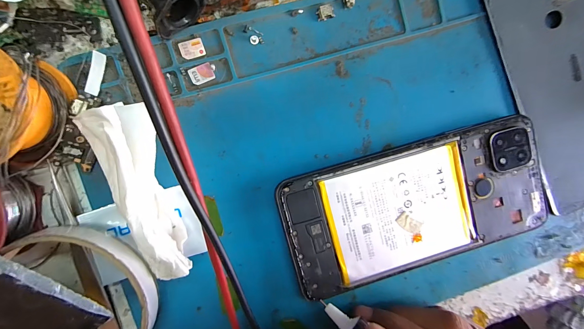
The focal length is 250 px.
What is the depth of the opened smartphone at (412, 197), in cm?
14.7
